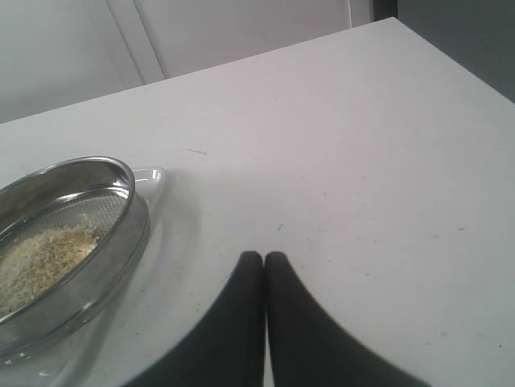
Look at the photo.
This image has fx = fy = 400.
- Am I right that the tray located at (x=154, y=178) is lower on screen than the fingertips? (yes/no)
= No.
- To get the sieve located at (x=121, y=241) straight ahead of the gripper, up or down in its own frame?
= down
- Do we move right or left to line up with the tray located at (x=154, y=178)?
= left
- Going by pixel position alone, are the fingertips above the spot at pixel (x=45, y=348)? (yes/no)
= Yes.
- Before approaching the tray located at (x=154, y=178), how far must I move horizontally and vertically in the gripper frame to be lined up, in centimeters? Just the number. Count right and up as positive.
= (-11.4, -8.5)
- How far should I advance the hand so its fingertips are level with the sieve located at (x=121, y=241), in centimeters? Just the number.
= 18.0
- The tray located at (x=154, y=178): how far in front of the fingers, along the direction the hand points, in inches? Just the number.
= 12.8
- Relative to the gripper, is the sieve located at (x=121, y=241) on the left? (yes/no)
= Yes.
